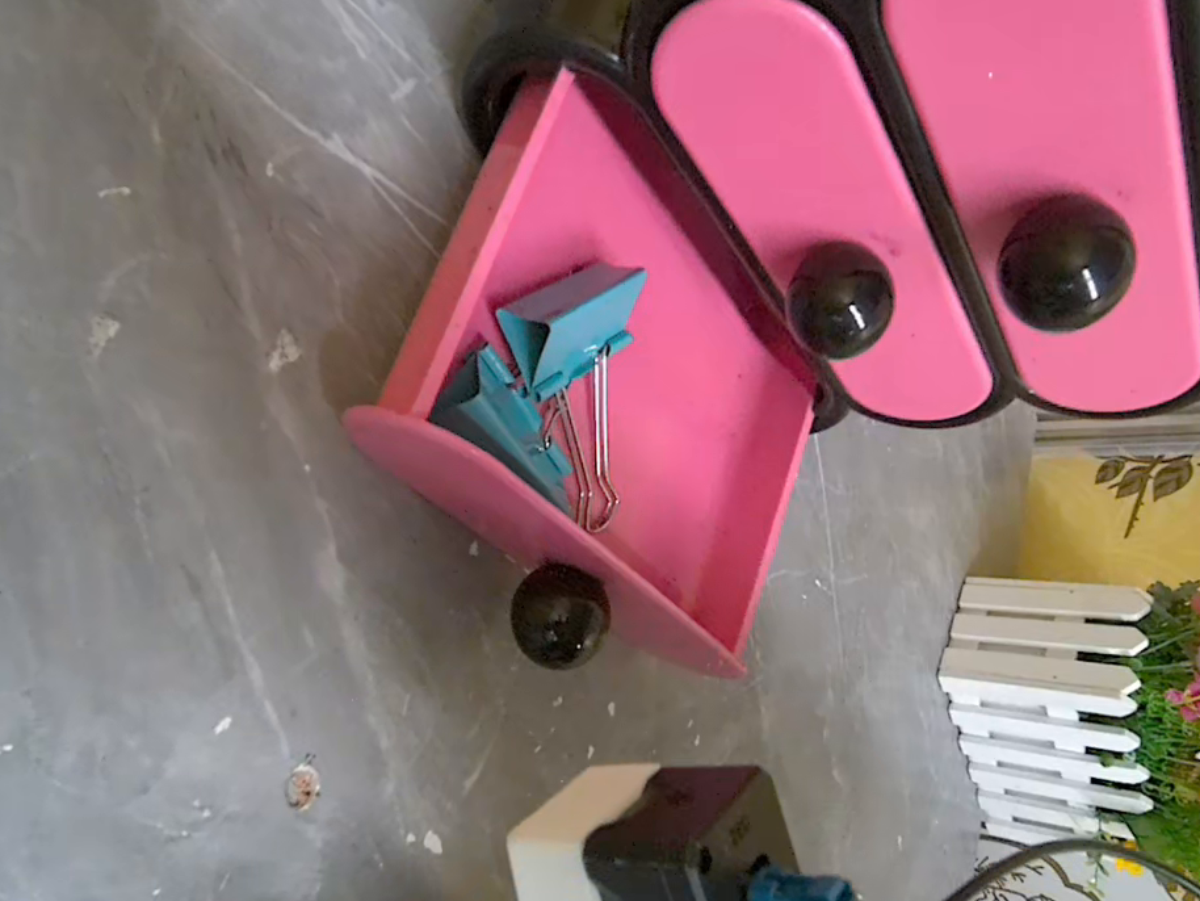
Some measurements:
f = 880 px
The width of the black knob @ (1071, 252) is 3 centimeters.
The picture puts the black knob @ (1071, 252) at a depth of 21 centimeters.
